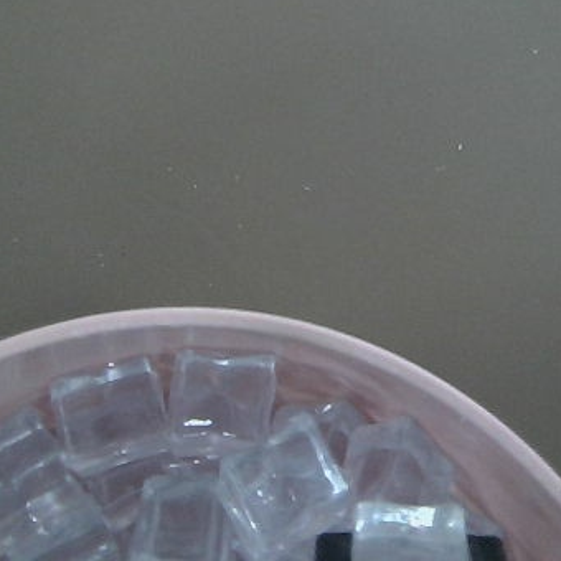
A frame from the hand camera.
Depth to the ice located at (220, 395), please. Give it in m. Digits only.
0.188
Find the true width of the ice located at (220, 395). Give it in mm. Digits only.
25
